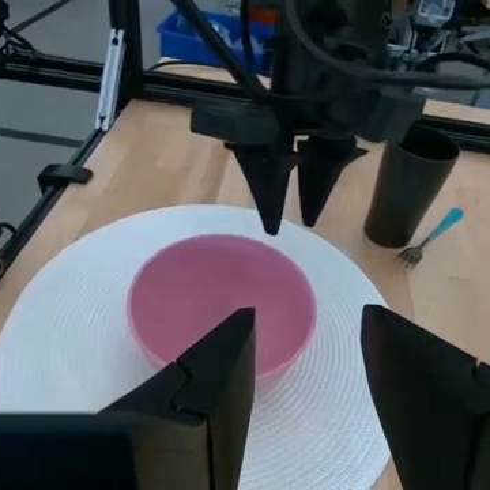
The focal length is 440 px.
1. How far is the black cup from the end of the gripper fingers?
37.7 cm
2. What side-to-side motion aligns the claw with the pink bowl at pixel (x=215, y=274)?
Left 5.5 cm
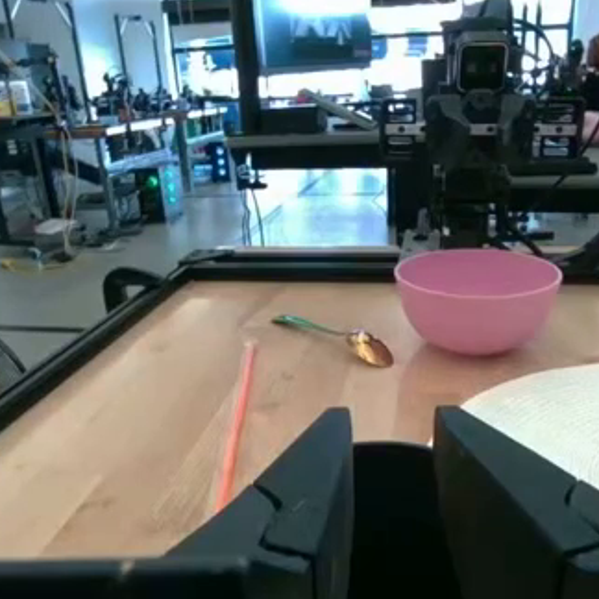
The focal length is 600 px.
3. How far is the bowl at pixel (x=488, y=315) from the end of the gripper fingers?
41.1 cm
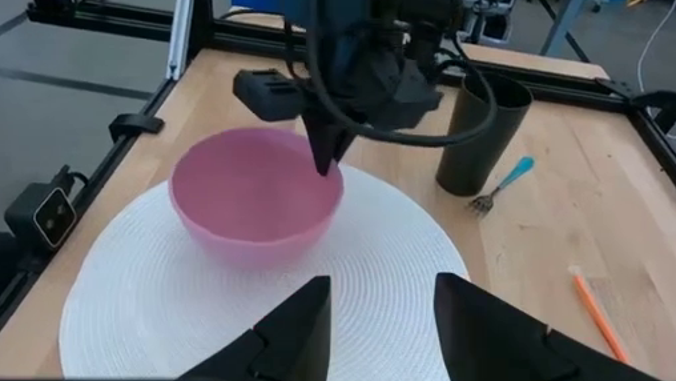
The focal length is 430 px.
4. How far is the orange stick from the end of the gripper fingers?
40.8 cm
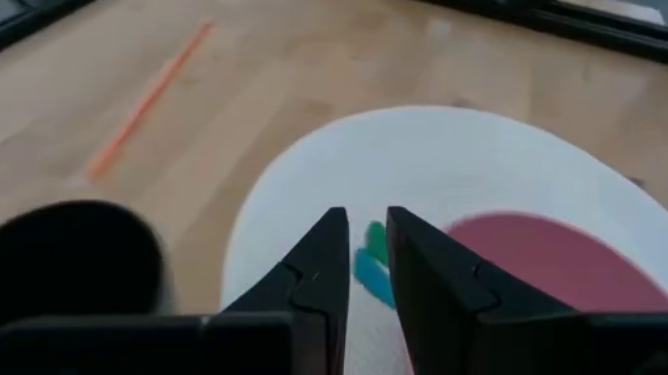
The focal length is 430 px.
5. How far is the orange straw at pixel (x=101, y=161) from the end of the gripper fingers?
31.4 cm
